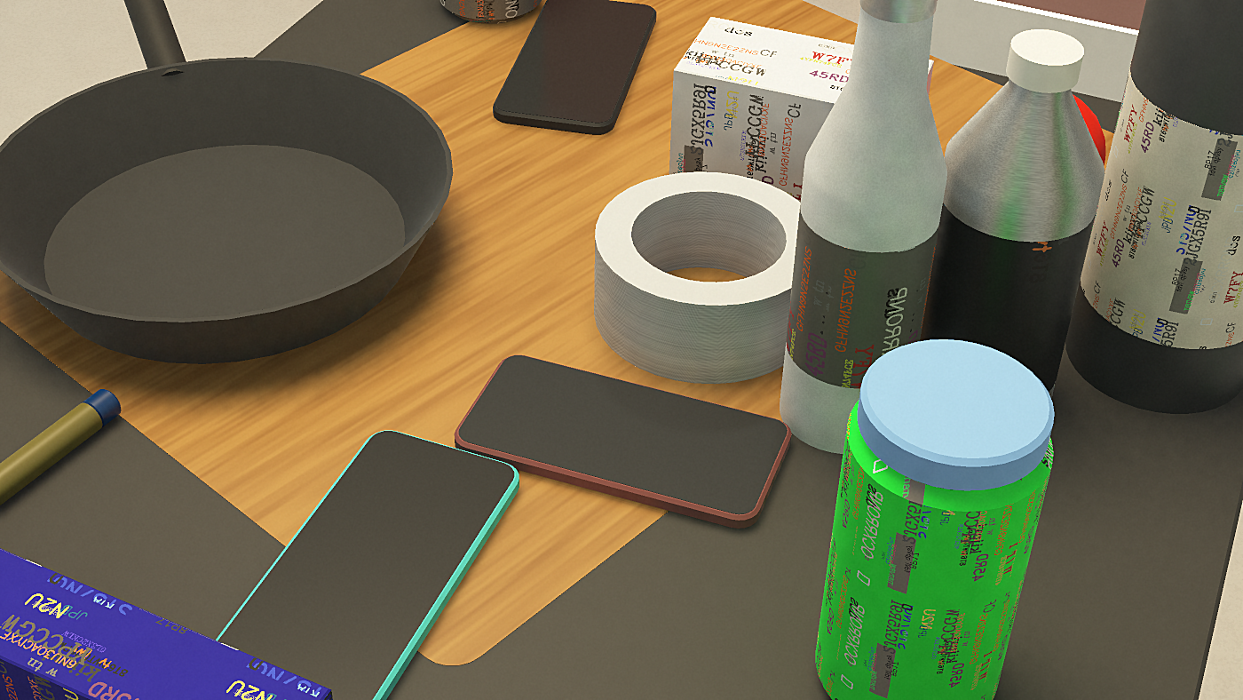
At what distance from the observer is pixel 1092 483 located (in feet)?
2.555

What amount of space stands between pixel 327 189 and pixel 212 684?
1.226ft

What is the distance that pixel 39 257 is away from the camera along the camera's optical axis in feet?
2.896

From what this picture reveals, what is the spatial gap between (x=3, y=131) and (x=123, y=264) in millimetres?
1548

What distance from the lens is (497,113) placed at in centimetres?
100.0

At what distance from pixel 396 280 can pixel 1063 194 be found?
0.337m

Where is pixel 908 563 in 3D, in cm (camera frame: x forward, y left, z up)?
(60.2, -10.1, -7.5)

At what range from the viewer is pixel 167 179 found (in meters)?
0.944

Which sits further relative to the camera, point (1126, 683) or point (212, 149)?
point (212, 149)

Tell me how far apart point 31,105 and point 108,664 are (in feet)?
6.167

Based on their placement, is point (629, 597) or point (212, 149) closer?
point (629, 597)

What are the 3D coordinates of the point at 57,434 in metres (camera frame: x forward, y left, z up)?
(0.769, 0.253, -0.038)

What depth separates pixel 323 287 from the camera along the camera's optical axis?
87.3cm

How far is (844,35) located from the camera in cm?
109.3

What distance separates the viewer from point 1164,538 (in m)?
0.753

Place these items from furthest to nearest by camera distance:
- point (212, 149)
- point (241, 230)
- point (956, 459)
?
point (212, 149)
point (241, 230)
point (956, 459)

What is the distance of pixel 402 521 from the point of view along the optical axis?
2.426ft
